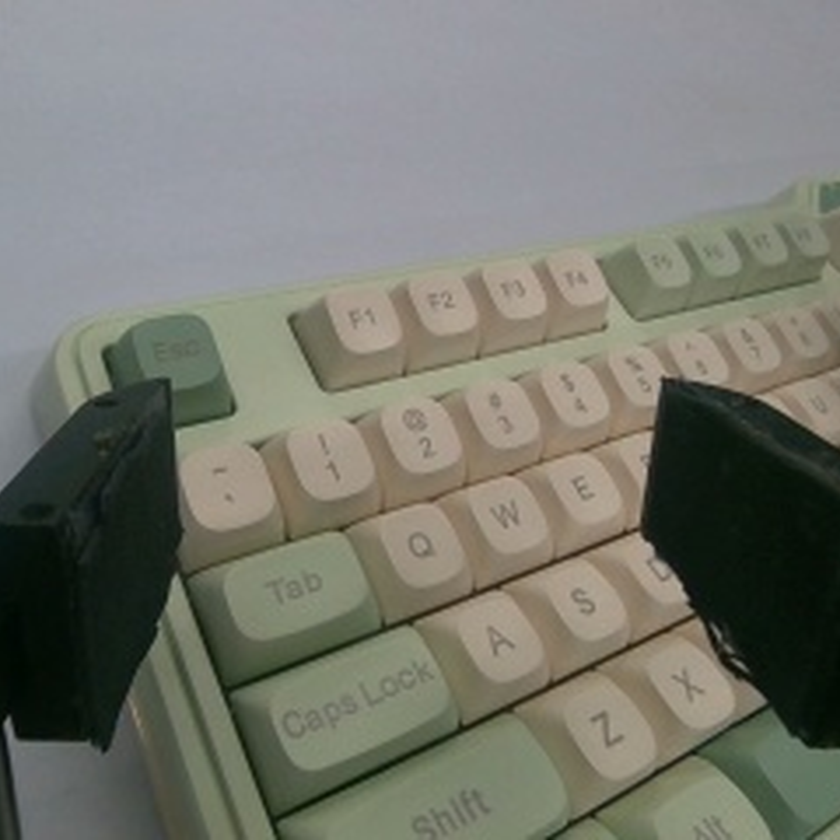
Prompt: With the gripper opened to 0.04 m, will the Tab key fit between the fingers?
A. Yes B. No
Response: A

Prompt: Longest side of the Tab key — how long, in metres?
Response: 0.026 m.

